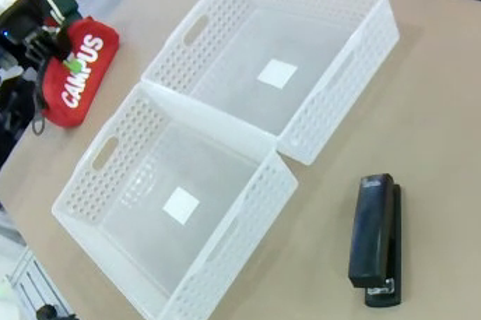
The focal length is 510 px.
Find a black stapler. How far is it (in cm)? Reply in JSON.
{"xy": [375, 260], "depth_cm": 41.0}
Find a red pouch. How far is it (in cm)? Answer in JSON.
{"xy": [73, 81], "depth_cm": 81.1}
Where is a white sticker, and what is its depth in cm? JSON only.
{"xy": [278, 71], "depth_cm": 63.2}
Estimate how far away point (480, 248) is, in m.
0.429
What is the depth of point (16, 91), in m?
2.688
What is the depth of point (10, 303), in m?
0.928
